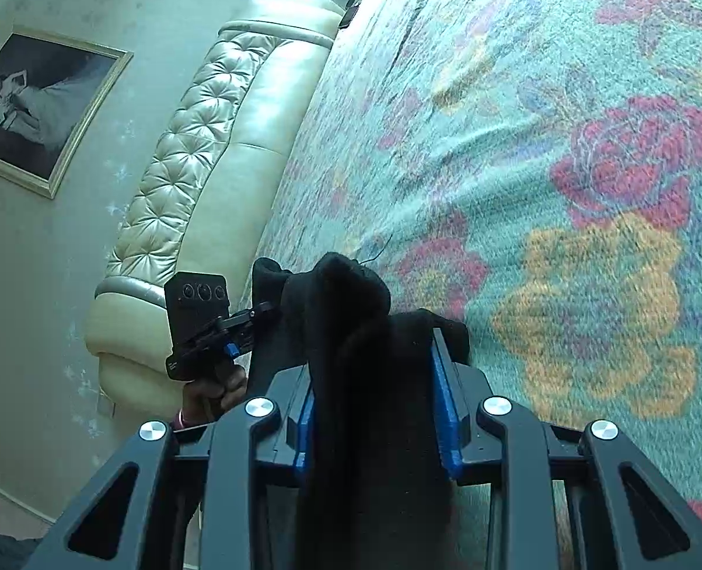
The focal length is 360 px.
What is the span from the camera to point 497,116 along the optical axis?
0.158m

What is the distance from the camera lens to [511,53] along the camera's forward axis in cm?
15.4

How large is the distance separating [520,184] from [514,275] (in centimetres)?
4.0

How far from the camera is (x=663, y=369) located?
0.064 m

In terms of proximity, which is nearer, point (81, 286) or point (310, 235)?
point (310, 235)

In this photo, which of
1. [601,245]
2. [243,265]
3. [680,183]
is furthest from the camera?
[243,265]

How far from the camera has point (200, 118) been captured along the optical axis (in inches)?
47.18

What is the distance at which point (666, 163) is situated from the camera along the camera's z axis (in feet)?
0.232

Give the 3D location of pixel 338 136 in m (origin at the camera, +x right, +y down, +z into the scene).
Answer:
(-0.023, -0.250, 0.566)

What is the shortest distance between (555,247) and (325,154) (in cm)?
58.4

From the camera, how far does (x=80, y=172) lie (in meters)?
1.222

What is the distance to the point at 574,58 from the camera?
0.109 metres

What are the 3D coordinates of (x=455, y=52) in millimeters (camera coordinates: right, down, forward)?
(78, -176, 221)

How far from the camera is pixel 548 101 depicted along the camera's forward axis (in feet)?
0.408

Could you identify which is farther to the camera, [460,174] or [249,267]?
[249,267]

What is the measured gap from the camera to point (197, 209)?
113.9cm

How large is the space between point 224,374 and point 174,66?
67.75 inches

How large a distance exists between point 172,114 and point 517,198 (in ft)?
5.014

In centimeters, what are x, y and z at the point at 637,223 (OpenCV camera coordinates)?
(8.6, -1.6, 8.1)

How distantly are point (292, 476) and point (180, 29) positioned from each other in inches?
82.65

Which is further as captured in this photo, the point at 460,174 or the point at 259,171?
the point at 259,171

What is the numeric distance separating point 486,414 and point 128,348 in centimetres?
124.8

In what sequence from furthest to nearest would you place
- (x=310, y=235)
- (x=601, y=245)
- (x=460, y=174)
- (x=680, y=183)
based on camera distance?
(x=310, y=235), (x=460, y=174), (x=601, y=245), (x=680, y=183)
